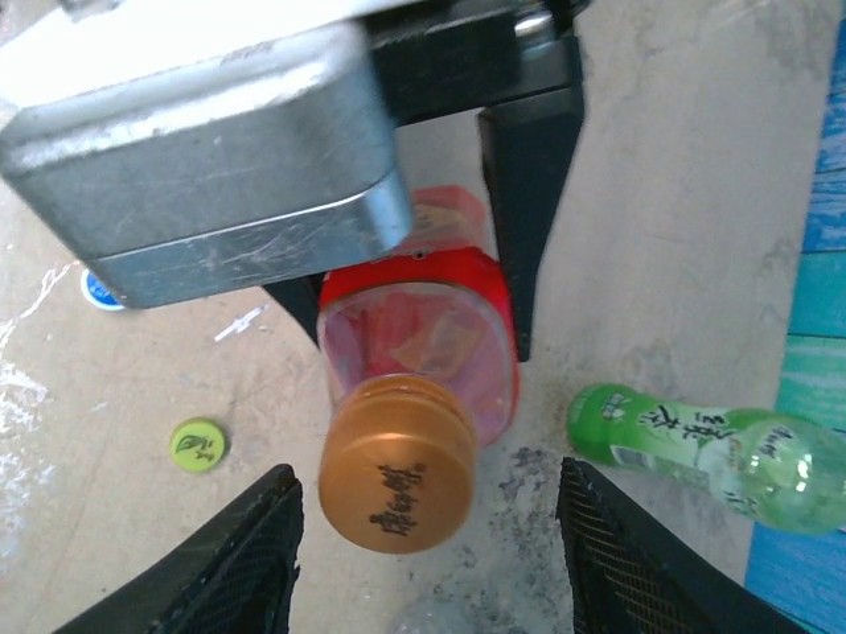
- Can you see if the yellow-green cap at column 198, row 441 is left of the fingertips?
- Yes
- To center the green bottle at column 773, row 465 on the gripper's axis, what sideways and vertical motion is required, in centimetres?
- Right 18.9cm, down 13.1cm
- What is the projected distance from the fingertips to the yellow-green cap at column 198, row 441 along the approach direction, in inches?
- 6.2in
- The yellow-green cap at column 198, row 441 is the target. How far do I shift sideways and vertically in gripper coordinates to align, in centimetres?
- Left 13.3cm, down 13.0cm
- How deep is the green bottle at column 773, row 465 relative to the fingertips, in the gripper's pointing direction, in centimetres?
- 14.3cm
